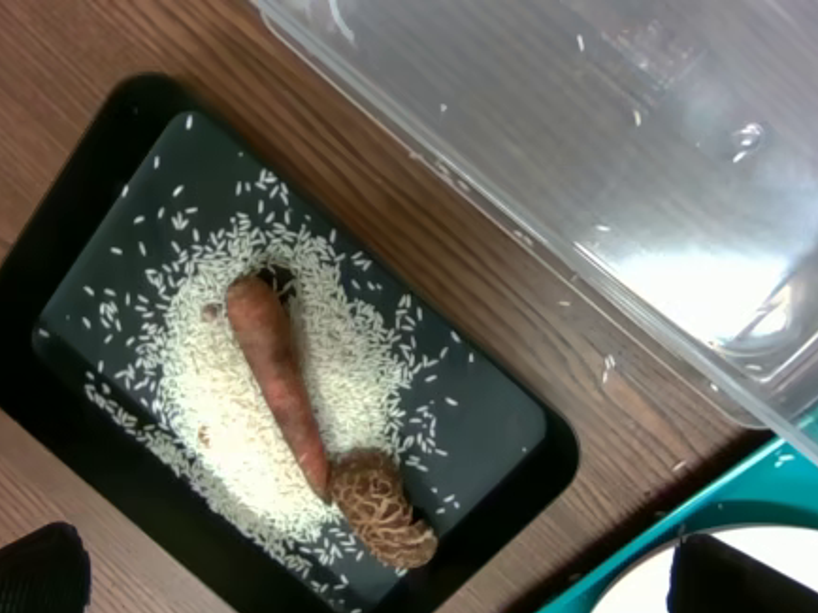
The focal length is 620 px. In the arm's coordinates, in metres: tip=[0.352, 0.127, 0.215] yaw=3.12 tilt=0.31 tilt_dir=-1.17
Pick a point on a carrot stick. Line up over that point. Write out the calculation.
Carrot stick: at (259, 321)
Spot straight below the gripper: (436, 335)
Gap right in the picture ≈ -0.084 m
Gap up in the picture ≈ 0.007 m
Picture right, in the arm's axes = (cos(yaw), sin(yaw)) = (cos(3.12), sin(3.12)) = (-1.000, 0.022)
Picture up, in the arm's axes = (-sin(yaw), cos(yaw)) = (-0.022, -1.000)
Move = gap right * picture right + gap up * picture up = -0.084 * (-1.000, 0.022) + 0.007 * (-0.022, -1.000) = (0.084, -0.009) m
Goal = tip + move = (0.352, 0.127) + (0.084, -0.009) = (0.436, 0.118) m
Length of the move = sqrt(0.084^2 + (-0.009)^2) = 0.084 m
Lined up already (within 0.02 m)? 0.084 >= 0.02, so no
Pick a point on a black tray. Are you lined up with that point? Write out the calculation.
Black tray: at (32, 355)
Spot straight below the gripper: (436, 335)
Gap right in the picture ≈ -0.228 m
Gap up in the picture ≈ -0.020 m
Picture right, in the arm's axes = (cos(yaw), sin(yaw)) = (cos(3.12), sin(3.12)) = (-1.000, 0.022)
Picture up, in the arm's axes = (-sin(yaw), cos(yaw)) = (-0.022, -1.000)
Move = gap right * picture right + gap up * picture up = -0.228 * (-1.000, 0.022) + (-0.020) * (-0.022, -1.000) = (0.228, 0.015) m
Goal = tip + move = (0.352, 0.127) + (0.228, 0.015) = (0.580, 0.142) m
Length of the move = sqrt(0.228^2 + 0.015^2) = 0.228 m
Lined up (within 0.02 m)? 0.228 >= 0.02, so no
